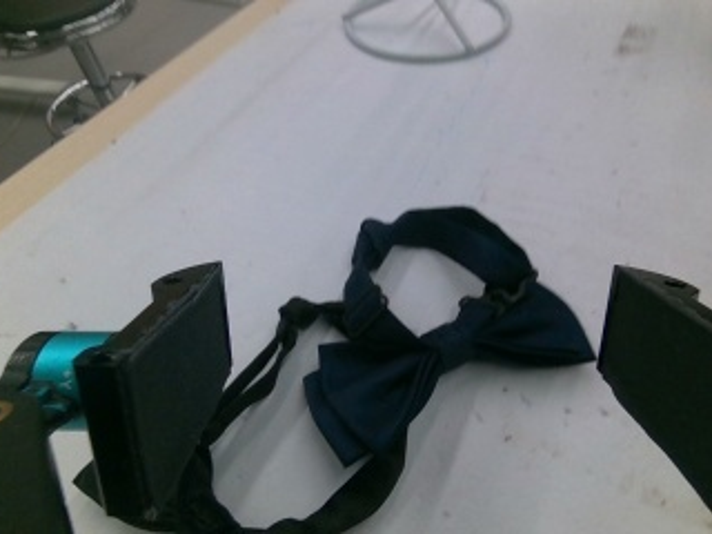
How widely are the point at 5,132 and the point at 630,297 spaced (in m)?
1.87

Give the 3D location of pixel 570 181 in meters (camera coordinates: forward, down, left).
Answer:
(0.271, -0.049, -0.122)

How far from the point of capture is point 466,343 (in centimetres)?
19.1

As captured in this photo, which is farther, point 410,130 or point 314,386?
point 410,130

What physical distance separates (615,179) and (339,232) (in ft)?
0.52

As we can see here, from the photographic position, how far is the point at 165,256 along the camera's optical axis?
0.26m

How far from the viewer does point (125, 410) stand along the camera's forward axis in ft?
0.22

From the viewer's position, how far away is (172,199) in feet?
0.95

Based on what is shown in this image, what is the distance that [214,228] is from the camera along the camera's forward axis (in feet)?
0.89

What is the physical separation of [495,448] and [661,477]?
0.196ft

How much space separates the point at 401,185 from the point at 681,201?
0.15 metres

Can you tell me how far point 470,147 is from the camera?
0.973ft

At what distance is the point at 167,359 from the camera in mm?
76

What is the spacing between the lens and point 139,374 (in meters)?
0.07

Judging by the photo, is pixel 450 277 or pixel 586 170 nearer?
pixel 450 277

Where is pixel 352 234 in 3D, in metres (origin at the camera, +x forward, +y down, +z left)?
(0.259, -0.017, 0.002)
